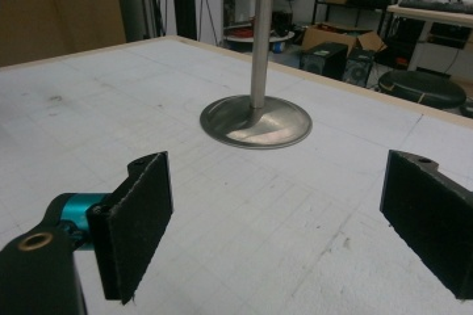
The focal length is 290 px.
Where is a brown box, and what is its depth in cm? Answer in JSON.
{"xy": [325, 32], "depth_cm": 258.6}
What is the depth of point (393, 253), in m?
0.217
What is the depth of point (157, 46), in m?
0.659
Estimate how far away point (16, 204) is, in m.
0.243
